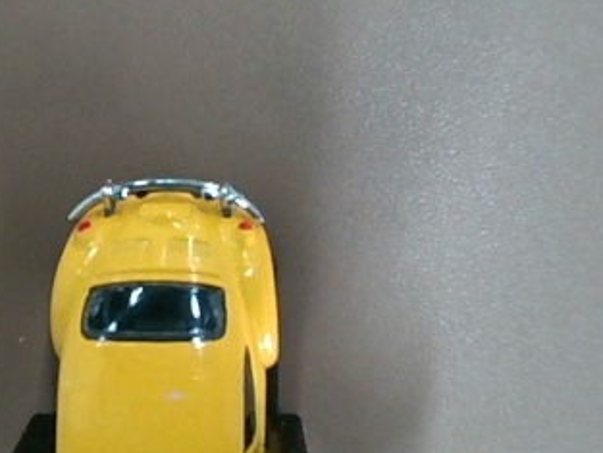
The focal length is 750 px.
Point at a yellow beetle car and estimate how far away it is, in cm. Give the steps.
Location: (162, 299)
Edge pixels: (58, 402), (266, 402)
Size in pixels = 266 - 58 = 208 px
True size: about 3.8 cm
Depth = focal length * true size / size in pixels = 750 * 3.8 / 208 = 13.7 cm
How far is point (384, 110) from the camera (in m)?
0.158
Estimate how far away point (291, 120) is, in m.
0.160
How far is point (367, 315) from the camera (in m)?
0.160
